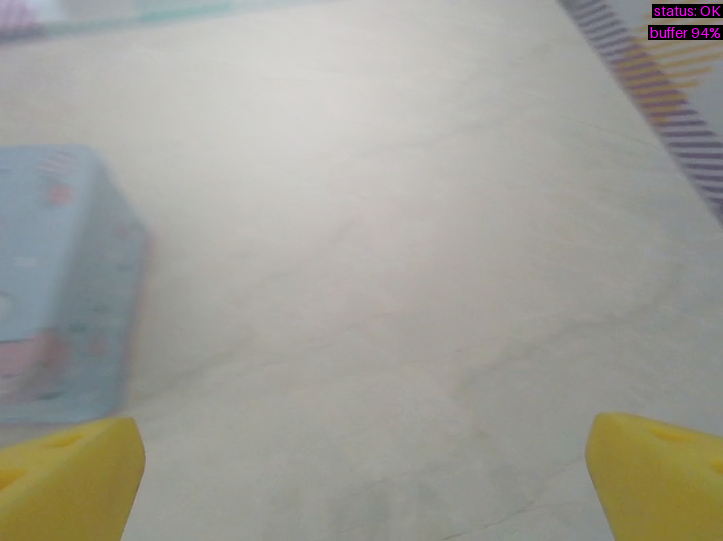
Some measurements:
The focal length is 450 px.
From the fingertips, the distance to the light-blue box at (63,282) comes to 168 mm.
